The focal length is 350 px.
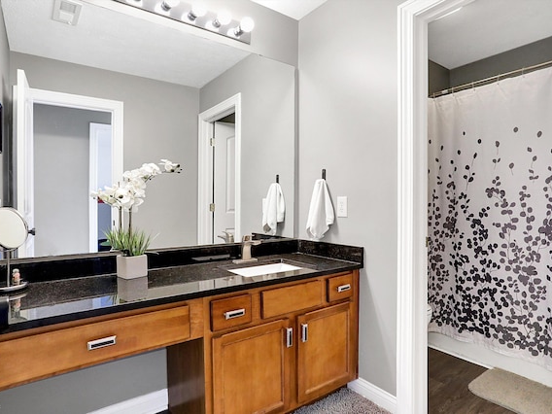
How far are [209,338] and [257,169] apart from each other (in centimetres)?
122

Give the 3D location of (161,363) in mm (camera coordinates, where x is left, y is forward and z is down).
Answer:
(631, 1950, 868)

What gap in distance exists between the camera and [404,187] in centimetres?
183

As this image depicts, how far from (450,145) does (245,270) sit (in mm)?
1941

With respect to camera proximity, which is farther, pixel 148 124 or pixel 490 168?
pixel 490 168

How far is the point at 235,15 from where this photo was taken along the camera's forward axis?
2.24 m

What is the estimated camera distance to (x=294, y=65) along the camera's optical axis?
8.21 feet

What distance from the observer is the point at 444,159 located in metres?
2.80

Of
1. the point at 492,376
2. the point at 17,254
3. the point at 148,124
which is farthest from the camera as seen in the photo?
the point at 492,376

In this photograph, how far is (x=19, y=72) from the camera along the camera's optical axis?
62.2 inches

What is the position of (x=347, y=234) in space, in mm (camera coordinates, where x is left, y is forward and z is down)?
(-441, 2156, 170)

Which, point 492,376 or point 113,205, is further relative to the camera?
point 492,376

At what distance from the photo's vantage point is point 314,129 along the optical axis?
2.38 metres

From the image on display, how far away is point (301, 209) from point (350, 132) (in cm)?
65

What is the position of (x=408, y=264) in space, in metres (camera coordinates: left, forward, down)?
(-0.69, 1.82, 0.30)

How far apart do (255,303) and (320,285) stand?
1.35 ft

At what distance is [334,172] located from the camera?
2.22 meters

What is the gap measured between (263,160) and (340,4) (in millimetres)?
1093

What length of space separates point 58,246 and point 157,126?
0.80m

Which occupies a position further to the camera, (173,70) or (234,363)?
(173,70)

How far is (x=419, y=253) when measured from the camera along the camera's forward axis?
1822 millimetres

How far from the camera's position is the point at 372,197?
2.00 metres

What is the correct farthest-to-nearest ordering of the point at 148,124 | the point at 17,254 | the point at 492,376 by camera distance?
the point at 492,376 > the point at 148,124 > the point at 17,254
